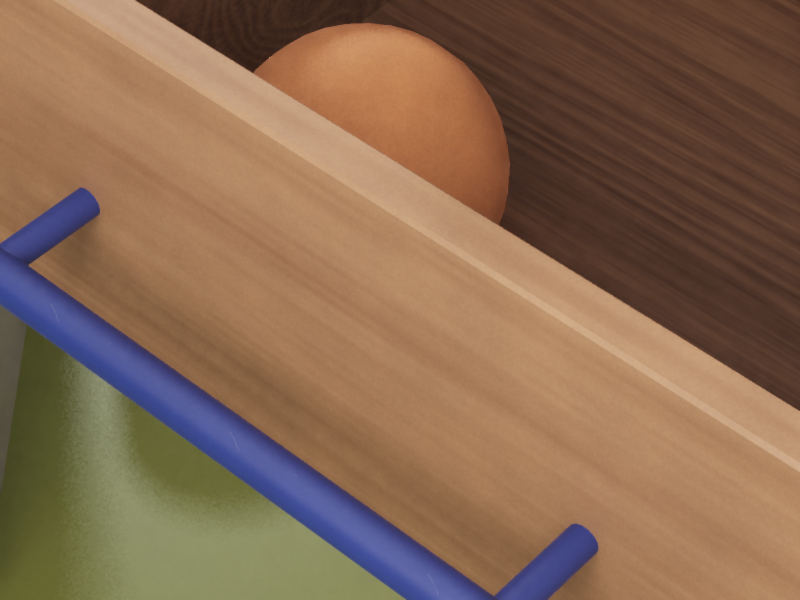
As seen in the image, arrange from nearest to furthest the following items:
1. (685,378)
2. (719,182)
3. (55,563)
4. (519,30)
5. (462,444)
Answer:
(685,378) → (462,444) → (719,182) → (519,30) → (55,563)

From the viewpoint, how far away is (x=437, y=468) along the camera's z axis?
53.1cm

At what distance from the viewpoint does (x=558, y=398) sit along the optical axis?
1.587 ft

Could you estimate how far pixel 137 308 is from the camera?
587 millimetres

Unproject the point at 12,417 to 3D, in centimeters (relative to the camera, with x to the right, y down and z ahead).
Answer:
(-15.6, 4.7, 98.2)

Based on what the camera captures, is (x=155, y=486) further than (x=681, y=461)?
Yes

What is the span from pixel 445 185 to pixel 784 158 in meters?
0.130

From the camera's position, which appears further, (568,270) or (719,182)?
(719,182)

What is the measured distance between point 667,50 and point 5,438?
37.2cm

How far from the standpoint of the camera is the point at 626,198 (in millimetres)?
661

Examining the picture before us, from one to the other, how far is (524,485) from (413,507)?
0.045 meters

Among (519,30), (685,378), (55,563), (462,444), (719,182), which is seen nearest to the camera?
(685,378)

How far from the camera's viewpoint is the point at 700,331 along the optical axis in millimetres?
627

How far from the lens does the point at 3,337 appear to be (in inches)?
37.69

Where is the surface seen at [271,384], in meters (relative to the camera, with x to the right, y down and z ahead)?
(-0.030, 0.019, 0.562)

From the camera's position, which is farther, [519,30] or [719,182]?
[519,30]

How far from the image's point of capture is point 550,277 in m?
0.475

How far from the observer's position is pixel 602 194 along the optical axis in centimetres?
66.2

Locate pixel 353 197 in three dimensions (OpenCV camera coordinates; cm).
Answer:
(-0.9, -2.1, 49.4)

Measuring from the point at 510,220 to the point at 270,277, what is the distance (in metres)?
0.134

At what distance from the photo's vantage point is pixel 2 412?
957mm

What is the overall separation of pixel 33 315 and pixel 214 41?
0.139m
